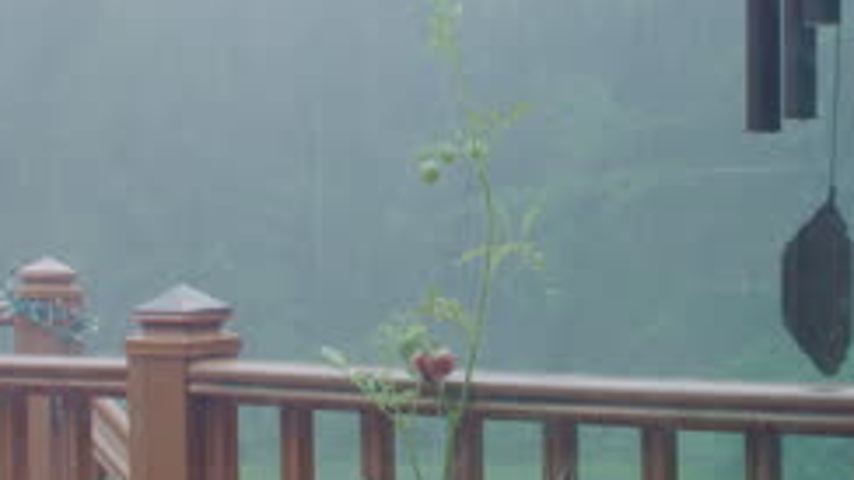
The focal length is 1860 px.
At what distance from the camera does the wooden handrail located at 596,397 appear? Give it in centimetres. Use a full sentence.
From where the picture was taken, the wooden handrail located at 596,397 is about 195.7 centimetres away.

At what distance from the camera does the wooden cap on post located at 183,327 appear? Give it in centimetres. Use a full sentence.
From where the picture was taken, the wooden cap on post located at 183,327 is about 223.3 centimetres away.

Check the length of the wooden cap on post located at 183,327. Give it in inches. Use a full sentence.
Lengthwise, the wooden cap on post located at 183,327 comes in at around 5.0 inches.

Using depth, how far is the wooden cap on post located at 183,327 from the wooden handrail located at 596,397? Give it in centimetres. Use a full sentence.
A straight line from the wooden cap on post located at 183,327 to the wooden handrail located at 596,397 would be 56.6 centimetres long.

